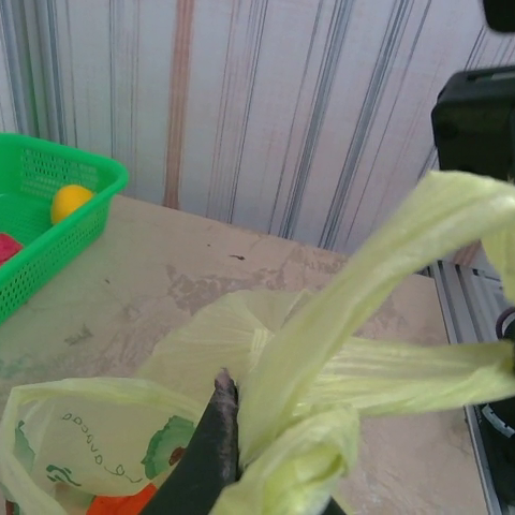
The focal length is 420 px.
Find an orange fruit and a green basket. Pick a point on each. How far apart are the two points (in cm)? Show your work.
Orange fruit: pixel (71, 197), depth ≈ 58.6 cm
Green basket: pixel (16, 172), depth ≈ 65.9 cm
Difference across the image ≈ 12.7 cm
Depth difference = 65.9 − 58.6 = 7.3 cm
Straight-line distance = √(difference across the image² + depth difference²) = √(12.7² + 7.3²) = 14.6 cm
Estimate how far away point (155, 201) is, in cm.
79.8
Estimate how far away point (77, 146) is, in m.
0.777
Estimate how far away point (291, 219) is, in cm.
74.5
